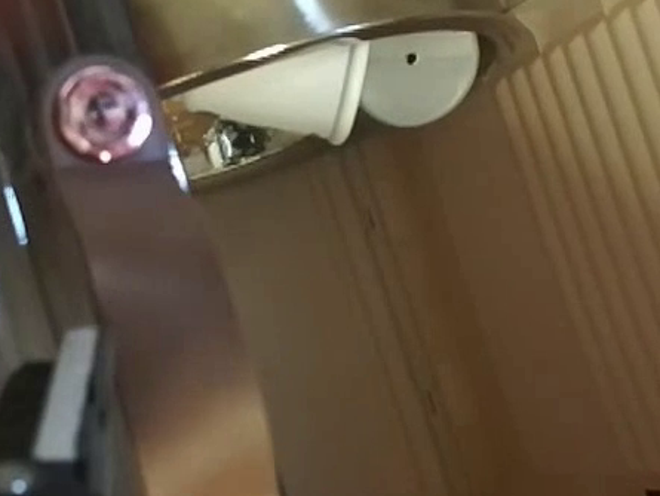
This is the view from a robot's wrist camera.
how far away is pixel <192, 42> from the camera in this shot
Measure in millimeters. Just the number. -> 337
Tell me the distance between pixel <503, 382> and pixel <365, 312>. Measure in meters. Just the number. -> 0.069
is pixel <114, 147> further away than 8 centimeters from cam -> yes
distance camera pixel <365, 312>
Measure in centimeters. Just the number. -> 51.4
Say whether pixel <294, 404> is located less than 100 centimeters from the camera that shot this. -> yes
